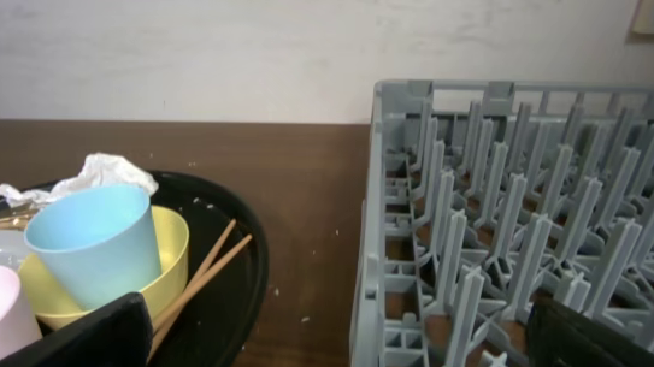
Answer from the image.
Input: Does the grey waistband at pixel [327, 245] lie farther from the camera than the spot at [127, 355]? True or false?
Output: Grey waistband not visible.
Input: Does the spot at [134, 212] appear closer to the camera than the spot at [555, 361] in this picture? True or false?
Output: False.
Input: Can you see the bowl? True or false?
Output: True.
